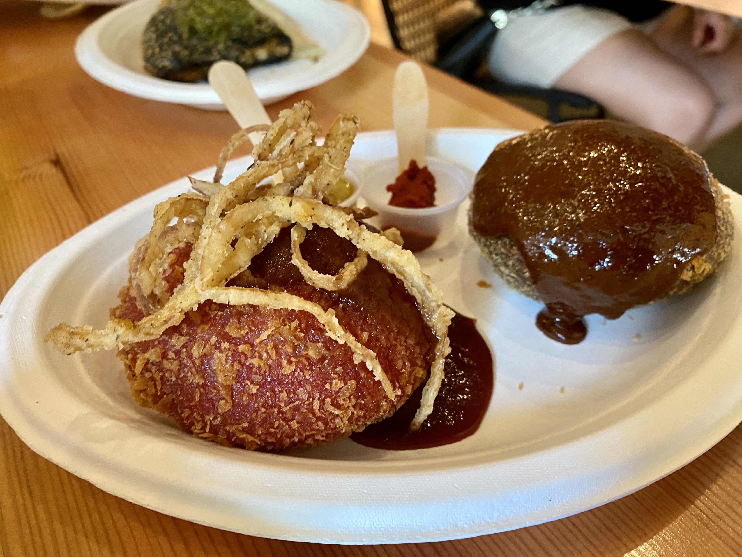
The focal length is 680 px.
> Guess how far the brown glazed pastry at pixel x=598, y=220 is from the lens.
22.5 centimetres, roughly.
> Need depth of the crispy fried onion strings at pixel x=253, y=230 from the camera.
Approximately 20.1 centimetres.
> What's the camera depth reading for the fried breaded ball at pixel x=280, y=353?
About 20.0 centimetres.
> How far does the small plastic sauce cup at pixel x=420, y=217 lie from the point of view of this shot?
Looks like 29.0 centimetres.
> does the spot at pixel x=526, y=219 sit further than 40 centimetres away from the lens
no
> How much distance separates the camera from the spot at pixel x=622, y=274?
It's 22.6 centimetres away.
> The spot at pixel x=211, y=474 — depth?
I'd estimate 18.5 centimetres.
